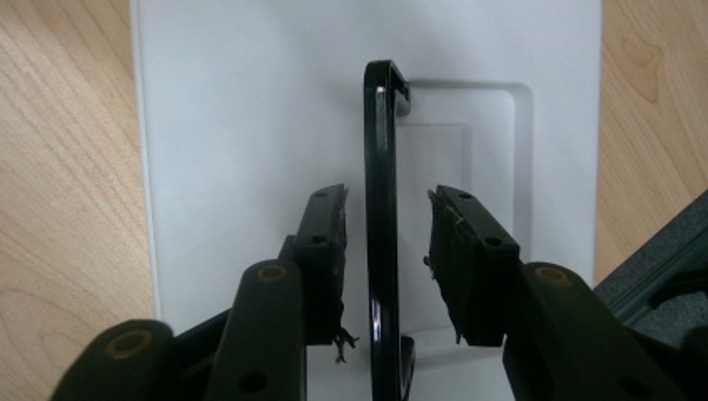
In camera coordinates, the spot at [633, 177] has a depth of 0.194 metres.
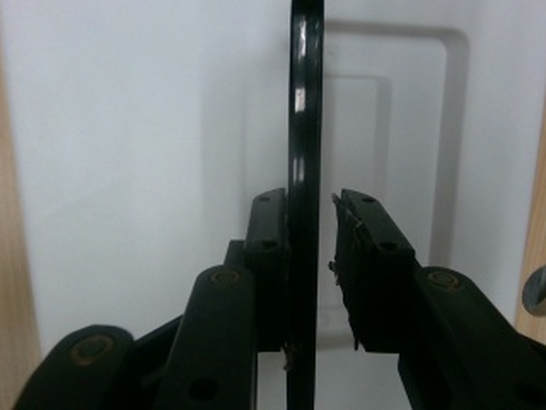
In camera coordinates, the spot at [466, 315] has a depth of 0.063 metres.
